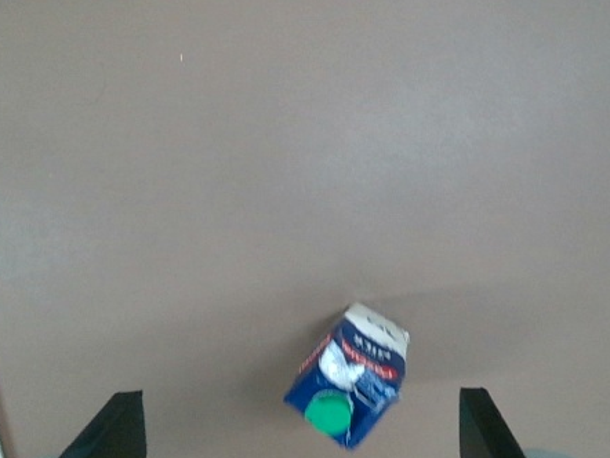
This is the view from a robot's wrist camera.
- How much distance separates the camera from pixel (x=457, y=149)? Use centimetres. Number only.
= 58
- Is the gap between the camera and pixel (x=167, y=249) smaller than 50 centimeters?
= Nope.
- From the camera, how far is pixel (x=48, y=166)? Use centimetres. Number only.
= 63
